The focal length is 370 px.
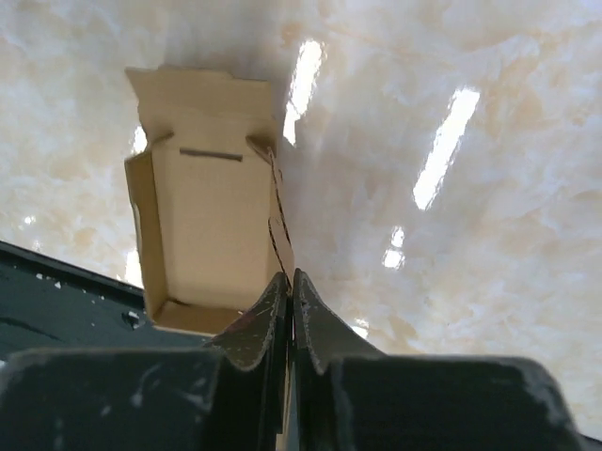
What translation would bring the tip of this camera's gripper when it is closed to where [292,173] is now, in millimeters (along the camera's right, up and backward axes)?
(-2, 56, -89)

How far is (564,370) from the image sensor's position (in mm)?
272

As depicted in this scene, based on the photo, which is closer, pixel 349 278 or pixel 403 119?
pixel 403 119

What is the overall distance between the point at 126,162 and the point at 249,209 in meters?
0.08

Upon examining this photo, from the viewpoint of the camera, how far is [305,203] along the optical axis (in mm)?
245

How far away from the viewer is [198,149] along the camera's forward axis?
22.7cm

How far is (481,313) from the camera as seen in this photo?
0.858ft

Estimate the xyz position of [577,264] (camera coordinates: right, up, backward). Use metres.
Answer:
(0.179, -0.023, -0.236)

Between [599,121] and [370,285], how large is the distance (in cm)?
16.5

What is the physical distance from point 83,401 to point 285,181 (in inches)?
8.48

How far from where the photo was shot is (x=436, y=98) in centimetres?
20.7

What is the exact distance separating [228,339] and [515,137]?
0.674ft

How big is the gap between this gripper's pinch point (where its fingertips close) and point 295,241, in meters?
0.11

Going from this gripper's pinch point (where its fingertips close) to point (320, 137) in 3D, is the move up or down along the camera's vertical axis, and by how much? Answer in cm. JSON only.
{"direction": "up", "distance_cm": 7.6}

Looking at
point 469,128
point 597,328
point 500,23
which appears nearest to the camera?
point 500,23

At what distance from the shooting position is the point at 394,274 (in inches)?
10.17

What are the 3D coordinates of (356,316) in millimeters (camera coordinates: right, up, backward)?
(42, -66, -278)

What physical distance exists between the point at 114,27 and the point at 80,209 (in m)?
0.13

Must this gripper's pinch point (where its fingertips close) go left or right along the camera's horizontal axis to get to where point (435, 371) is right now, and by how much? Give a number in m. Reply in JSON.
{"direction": "right", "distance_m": 0.016}

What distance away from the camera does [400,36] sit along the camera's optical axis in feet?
0.65

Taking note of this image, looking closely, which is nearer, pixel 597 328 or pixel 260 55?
pixel 260 55

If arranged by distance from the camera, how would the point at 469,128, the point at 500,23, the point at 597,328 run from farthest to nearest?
the point at 597,328 → the point at 469,128 → the point at 500,23

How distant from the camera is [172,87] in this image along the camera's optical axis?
194mm

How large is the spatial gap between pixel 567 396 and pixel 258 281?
10.03 inches

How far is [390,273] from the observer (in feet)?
0.85

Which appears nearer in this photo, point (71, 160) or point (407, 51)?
point (407, 51)

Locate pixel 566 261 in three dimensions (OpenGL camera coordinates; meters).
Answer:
(0.173, -0.021, -0.236)
